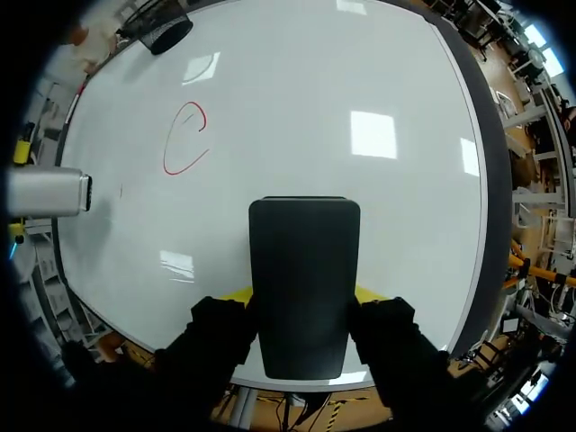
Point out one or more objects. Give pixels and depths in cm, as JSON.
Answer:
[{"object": "eraser", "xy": [305, 253], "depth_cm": 7.9}]

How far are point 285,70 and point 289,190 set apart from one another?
123 mm

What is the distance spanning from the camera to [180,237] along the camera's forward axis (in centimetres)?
15.7

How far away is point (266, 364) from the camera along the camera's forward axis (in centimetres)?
8.6

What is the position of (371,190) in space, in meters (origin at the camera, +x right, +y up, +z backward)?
(0.061, 0.022, -0.150)

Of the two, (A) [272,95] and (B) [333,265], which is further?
(A) [272,95]

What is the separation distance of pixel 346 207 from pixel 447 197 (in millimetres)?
147

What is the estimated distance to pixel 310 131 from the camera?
149 millimetres

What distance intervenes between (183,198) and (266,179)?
0.277ft

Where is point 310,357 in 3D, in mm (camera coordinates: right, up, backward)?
(6, -78, -83)

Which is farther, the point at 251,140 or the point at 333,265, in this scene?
the point at 251,140

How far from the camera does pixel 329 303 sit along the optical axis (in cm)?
8.2

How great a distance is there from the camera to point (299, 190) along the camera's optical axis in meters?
0.152

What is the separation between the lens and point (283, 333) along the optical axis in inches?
3.26

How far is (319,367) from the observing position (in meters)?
0.084

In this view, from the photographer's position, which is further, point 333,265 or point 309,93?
point 309,93

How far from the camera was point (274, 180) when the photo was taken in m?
0.152

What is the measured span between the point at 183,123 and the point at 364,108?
17.9cm
